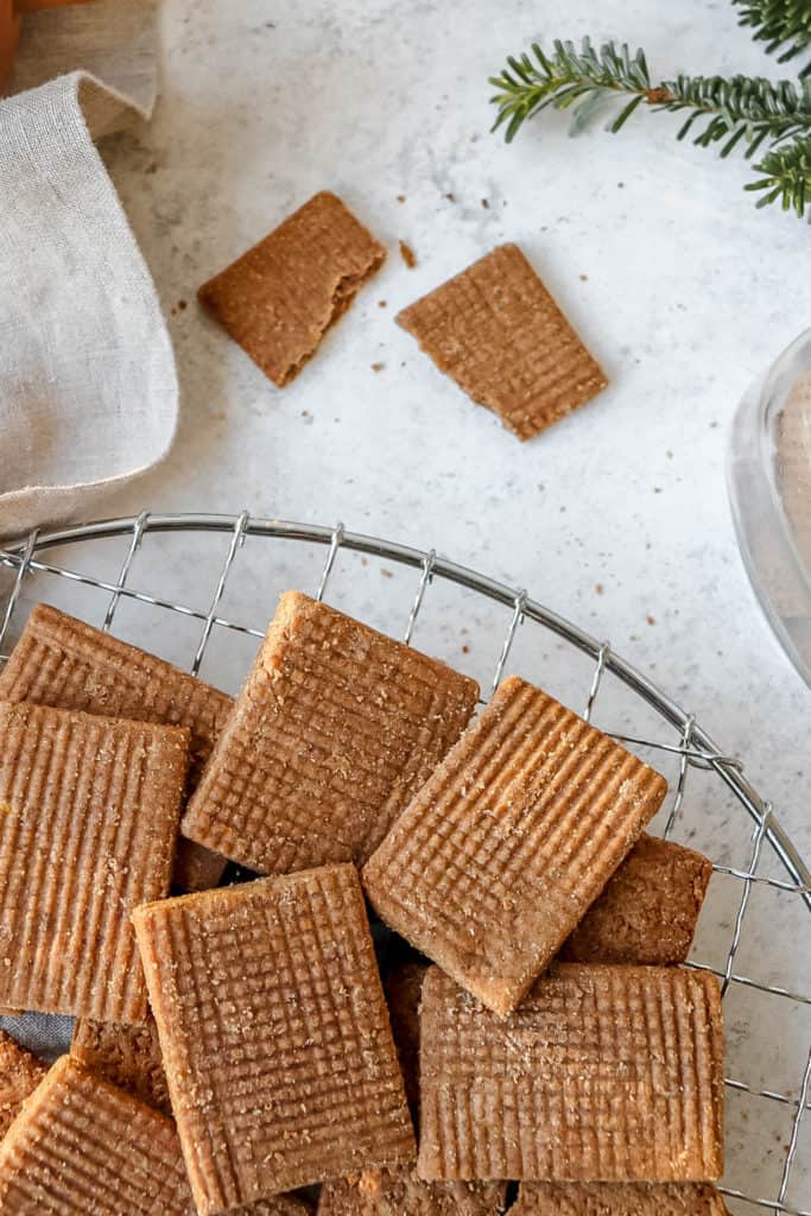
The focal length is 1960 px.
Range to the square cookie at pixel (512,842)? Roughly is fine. That's 0.46 m.
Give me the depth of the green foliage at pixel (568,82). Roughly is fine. The depth is 0.51 m.
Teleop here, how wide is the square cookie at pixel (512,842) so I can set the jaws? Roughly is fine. Approximately 0.05 m.
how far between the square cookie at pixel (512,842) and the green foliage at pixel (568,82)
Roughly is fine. About 0.20 m, straight-line.
